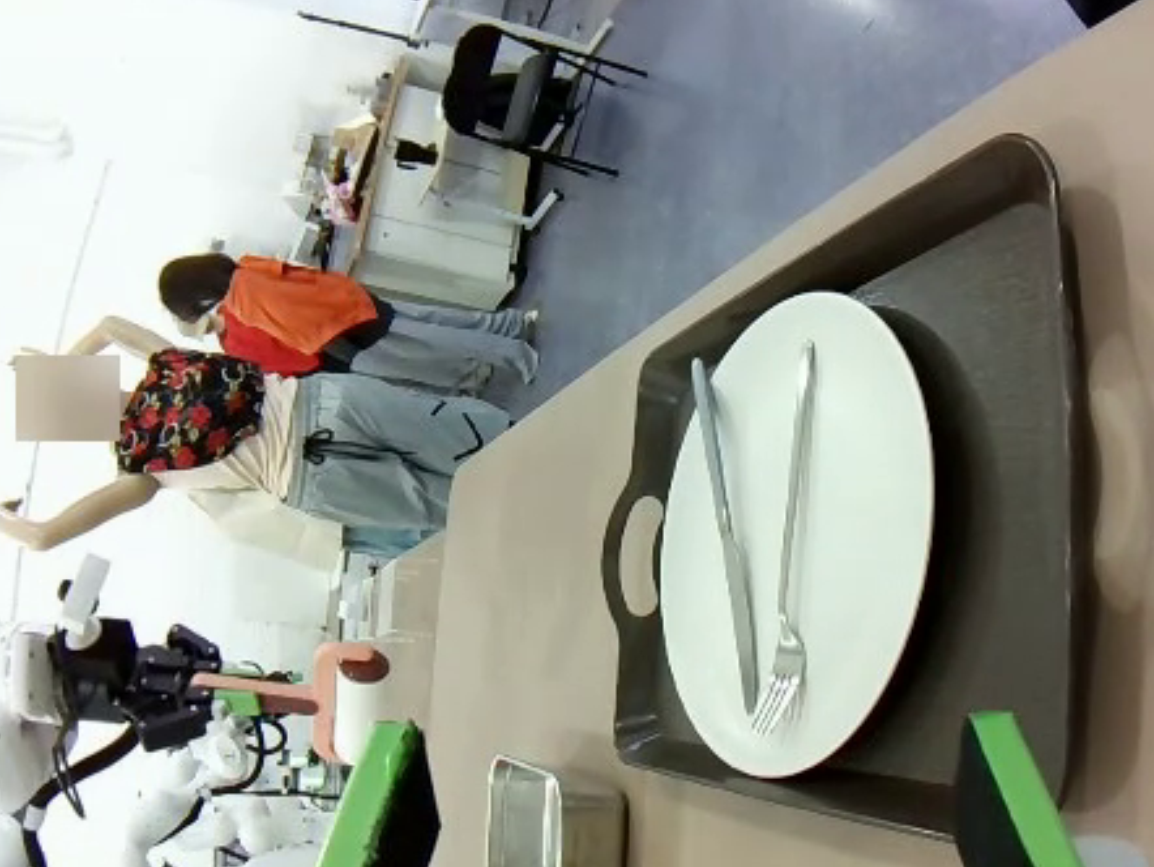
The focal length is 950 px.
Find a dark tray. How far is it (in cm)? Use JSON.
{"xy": [962, 265], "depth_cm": 43.7}
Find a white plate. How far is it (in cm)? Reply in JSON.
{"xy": [870, 500], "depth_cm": 44.7}
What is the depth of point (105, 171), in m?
4.086
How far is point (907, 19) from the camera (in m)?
1.944
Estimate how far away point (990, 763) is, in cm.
12.3
